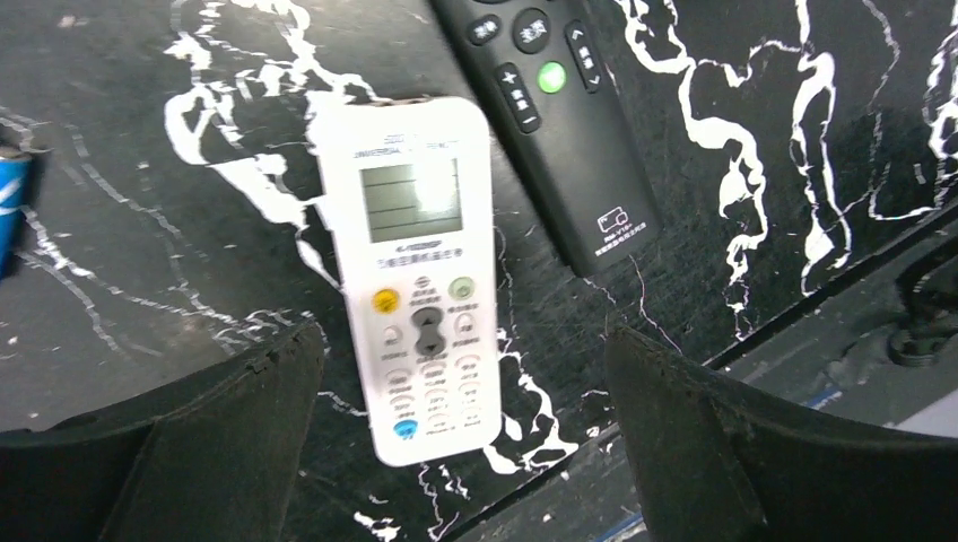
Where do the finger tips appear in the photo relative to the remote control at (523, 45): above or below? below
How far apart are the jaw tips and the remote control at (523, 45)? approx. 0.087 m
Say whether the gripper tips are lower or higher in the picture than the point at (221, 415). higher
